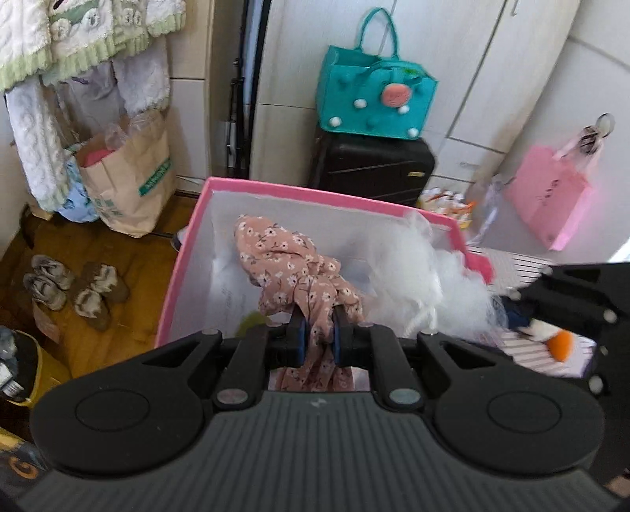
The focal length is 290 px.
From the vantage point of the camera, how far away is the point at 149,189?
805 mm

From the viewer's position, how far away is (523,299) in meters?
0.13

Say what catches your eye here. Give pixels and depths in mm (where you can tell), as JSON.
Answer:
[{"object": "green ball", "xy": [252, 321]}, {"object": "striped tabletop", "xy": [512, 264], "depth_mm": 389}, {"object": "pink floral cloth", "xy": [299, 275], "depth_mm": 147}, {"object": "black suitcase", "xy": [370, 169], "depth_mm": 787}, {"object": "open pink box", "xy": [177, 283], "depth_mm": 149}]

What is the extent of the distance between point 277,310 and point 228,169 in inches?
49.94

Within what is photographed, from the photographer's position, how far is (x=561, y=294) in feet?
0.38

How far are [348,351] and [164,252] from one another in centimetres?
108.9

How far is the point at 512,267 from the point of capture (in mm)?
385

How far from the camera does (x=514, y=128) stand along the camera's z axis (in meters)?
0.94

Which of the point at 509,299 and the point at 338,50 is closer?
the point at 509,299

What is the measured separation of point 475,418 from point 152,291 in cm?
106.3

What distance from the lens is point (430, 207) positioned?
116.1cm

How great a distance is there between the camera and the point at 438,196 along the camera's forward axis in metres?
1.20

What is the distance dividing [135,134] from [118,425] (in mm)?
901

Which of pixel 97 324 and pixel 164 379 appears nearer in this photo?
pixel 164 379

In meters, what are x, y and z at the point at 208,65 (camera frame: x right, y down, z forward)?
(-0.359, -0.592, 0.798)

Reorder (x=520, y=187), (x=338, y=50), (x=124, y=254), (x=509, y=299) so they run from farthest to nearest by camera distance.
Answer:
(x=124, y=254) > (x=520, y=187) > (x=338, y=50) > (x=509, y=299)

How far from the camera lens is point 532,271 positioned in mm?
393

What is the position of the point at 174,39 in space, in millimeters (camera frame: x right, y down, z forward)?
(-459, -655, 695)
